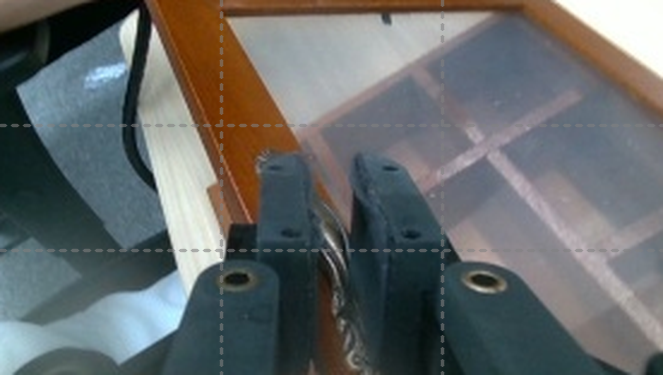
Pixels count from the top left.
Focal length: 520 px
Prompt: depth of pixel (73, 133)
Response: 160.0 cm

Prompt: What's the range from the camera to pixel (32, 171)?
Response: 44.7 cm

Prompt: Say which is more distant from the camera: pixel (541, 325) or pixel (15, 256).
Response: pixel (15, 256)

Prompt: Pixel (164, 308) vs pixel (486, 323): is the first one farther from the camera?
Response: yes

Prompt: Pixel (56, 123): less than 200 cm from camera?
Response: yes

